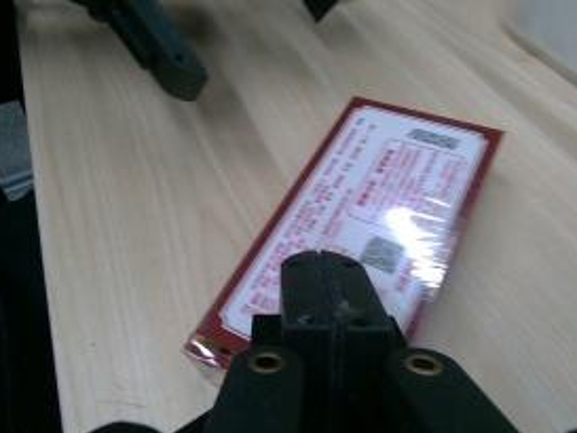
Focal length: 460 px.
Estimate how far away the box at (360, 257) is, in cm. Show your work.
True size ~ 5.8 cm
Edge pixels: (282, 204), (427, 303)
Apparent size = sqrt((427 - 282)**2 + (303 - 204)**2) = 176 px
Distance = focal length * true size / apparent size = 460 * 5.8 / 176 = 15.2 cm
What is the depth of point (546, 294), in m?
0.152
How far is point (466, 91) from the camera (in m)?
0.210
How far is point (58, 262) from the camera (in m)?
0.190
